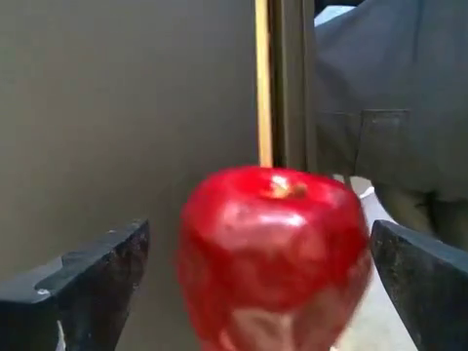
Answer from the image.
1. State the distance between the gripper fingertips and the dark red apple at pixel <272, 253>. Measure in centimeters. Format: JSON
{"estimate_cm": 1.9}
